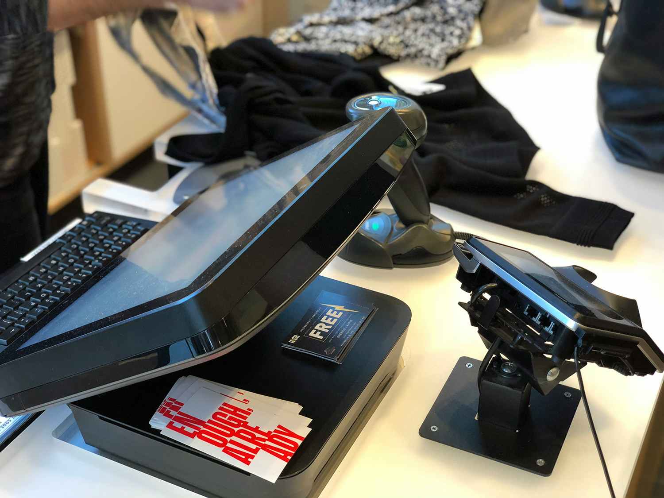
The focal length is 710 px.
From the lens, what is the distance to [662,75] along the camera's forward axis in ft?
3.48

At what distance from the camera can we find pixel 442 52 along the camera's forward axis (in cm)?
142

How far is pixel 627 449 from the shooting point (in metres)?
0.66

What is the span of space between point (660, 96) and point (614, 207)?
0.68 feet

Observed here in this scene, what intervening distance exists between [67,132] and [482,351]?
1817 mm

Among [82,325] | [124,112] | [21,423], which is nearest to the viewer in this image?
[82,325]

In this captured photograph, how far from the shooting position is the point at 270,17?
109 inches

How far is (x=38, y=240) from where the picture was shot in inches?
45.6

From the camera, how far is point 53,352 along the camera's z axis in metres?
0.55

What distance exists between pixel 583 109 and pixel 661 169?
0.25m

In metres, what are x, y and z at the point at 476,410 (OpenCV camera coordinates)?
(0.14, 0.16, 0.69)

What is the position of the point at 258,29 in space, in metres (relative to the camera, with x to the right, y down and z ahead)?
(-0.29, -0.87, 2.80)

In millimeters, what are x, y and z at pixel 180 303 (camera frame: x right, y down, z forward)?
(-107, 38, 499)

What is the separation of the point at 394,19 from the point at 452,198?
65cm

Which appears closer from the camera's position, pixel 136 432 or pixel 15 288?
pixel 136 432

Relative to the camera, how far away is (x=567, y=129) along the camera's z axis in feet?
4.07

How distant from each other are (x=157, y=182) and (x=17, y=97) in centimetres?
150

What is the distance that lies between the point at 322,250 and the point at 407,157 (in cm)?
17

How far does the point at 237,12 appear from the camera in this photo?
902 mm

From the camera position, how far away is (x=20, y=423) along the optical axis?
68cm

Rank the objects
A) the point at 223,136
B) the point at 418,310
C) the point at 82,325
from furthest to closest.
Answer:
the point at 223,136 → the point at 418,310 → the point at 82,325

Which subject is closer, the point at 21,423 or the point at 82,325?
the point at 82,325

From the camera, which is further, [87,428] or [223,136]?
[223,136]
